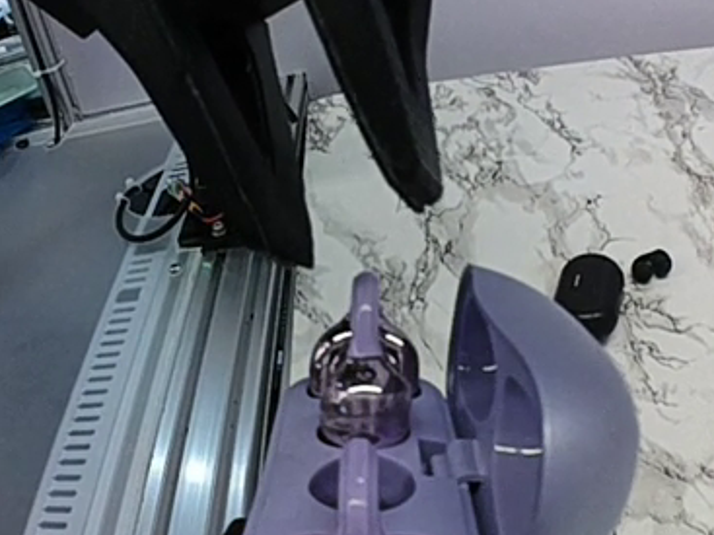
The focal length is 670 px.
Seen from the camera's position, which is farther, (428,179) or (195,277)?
(195,277)

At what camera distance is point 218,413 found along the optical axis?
0.374m

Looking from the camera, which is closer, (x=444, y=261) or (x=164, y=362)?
(x=164, y=362)

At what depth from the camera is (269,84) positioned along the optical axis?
0.129 metres

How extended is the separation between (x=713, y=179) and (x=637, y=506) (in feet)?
0.956

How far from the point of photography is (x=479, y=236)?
460mm

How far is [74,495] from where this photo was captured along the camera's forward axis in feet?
1.112

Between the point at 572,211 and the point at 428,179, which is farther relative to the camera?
the point at 572,211

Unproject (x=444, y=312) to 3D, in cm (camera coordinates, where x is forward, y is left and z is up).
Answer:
(40.7, -5.3, -2.7)

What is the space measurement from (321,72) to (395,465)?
2.294 ft

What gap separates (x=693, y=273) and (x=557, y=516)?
389 mm

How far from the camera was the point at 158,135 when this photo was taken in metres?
0.681

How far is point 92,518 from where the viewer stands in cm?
32.6

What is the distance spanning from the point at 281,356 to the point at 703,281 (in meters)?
0.266

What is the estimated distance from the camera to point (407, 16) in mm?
115

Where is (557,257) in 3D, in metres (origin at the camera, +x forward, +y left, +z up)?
(0.429, -0.131, 0.005)

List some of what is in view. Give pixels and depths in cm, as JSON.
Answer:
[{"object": "open purple charging case", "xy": [392, 522], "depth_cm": 7.3}, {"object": "shut black case", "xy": [590, 294], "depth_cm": 36.4}]

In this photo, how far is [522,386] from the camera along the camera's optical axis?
0.262ft
